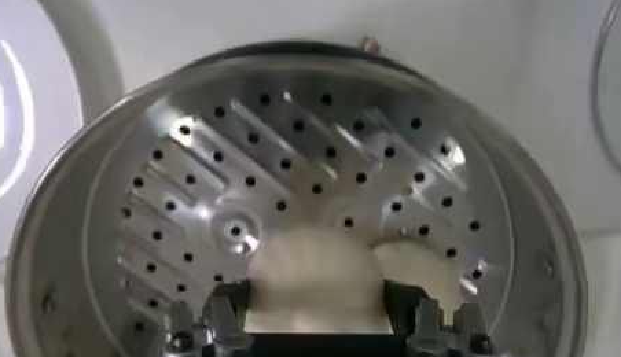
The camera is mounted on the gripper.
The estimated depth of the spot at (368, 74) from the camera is 19.3 cm.
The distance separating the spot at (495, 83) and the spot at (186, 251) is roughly 30.5 cm.
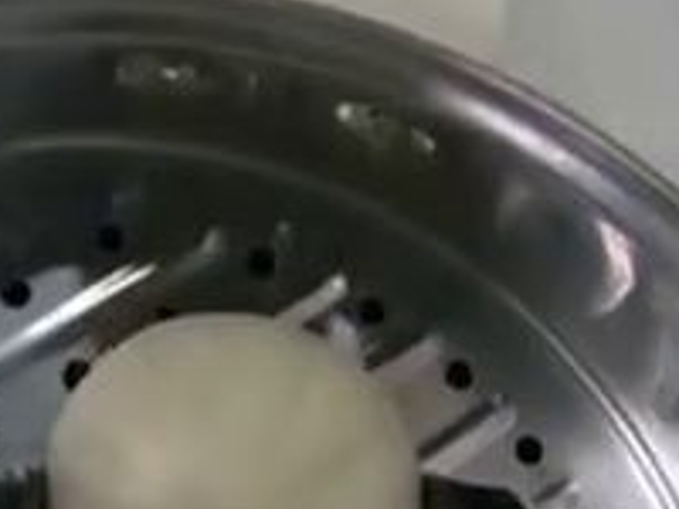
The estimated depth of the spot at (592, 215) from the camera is 20.6 cm.
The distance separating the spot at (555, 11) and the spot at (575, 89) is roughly 3.4 cm.
